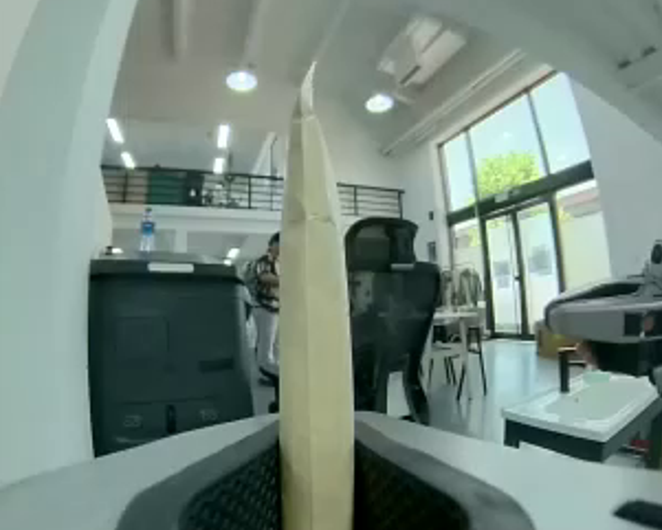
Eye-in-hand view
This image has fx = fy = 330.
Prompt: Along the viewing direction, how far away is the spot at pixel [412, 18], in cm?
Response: The depth is 438.2 centimetres.

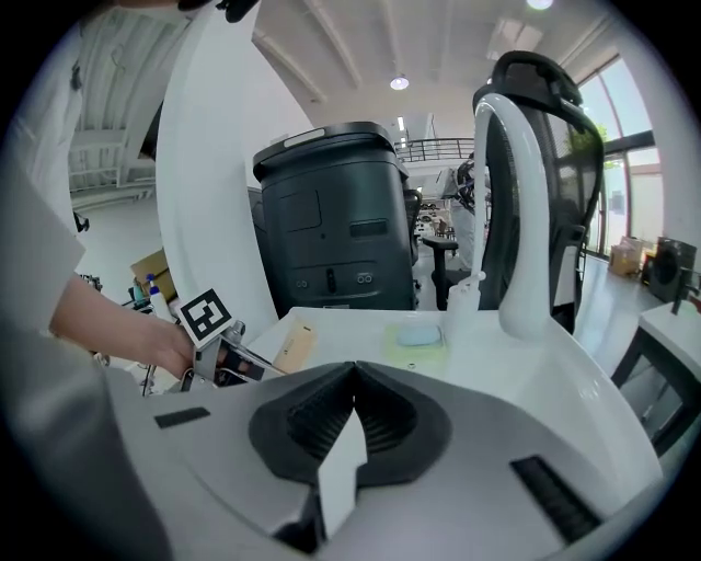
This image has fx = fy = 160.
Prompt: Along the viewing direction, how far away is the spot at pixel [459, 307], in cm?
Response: The depth is 25.7 centimetres.

